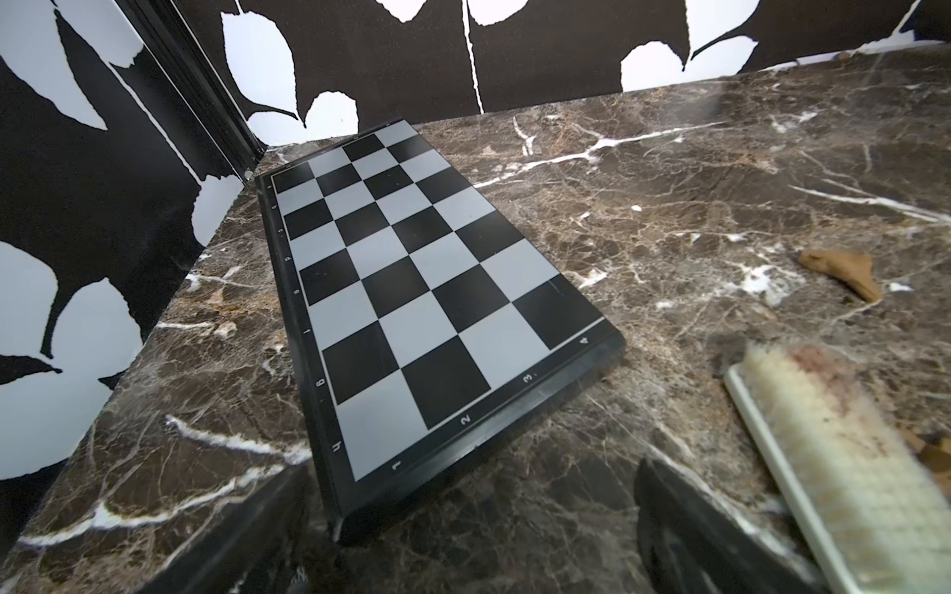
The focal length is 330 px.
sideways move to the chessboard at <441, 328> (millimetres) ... 13 left
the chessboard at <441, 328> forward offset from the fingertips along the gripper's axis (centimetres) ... 7.8
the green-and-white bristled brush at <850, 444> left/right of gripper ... right
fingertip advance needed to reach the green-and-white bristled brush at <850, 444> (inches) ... 0.7
